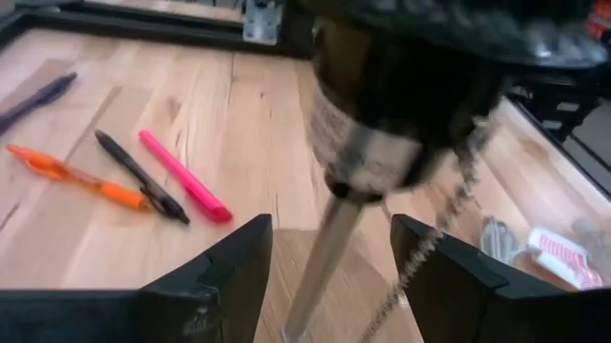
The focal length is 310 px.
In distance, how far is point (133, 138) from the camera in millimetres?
304

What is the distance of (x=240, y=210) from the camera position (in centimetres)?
26.5

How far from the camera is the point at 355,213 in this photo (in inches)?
3.62

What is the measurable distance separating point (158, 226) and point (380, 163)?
22.0 centimetres

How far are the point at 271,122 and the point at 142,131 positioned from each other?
0.441 feet

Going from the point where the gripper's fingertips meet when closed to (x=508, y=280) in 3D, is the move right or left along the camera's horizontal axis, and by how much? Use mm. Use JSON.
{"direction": "right", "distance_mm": 29}

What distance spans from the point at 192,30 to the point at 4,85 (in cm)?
23.6

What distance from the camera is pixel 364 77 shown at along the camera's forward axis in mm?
61

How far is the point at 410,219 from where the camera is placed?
0.10 m

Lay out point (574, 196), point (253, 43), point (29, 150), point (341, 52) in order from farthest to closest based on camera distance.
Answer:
point (253, 43) > point (574, 196) > point (29, 150) > point (341, 52)

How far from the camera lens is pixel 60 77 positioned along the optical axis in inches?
13.69

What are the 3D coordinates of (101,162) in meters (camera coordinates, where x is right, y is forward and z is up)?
(-0.187, 0.277, 0.010)

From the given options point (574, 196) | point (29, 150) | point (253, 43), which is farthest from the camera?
point (253, 43)

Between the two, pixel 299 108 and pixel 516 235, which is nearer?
pixel 516 235

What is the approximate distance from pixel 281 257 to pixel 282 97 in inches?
9.25

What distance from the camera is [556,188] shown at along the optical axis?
1.169 ft

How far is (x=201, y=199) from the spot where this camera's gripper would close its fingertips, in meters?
0.18

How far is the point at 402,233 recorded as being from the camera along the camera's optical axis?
0.10m

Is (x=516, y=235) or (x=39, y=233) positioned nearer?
(x=39, y=233)

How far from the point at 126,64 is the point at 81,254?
28.0 cm

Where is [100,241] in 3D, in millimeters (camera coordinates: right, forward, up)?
(-152, 225, -50)

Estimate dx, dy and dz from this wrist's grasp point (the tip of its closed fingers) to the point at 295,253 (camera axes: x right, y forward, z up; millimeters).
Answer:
(-20, 126, -42)

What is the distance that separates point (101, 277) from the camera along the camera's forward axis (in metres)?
0.21

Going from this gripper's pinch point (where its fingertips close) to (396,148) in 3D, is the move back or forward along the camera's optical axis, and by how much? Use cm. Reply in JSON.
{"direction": "back", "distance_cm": 4.1}

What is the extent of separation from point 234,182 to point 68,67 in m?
0.28

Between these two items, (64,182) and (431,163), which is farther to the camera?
(64,182)

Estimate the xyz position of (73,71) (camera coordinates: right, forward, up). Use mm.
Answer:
(-281, 366, 122)
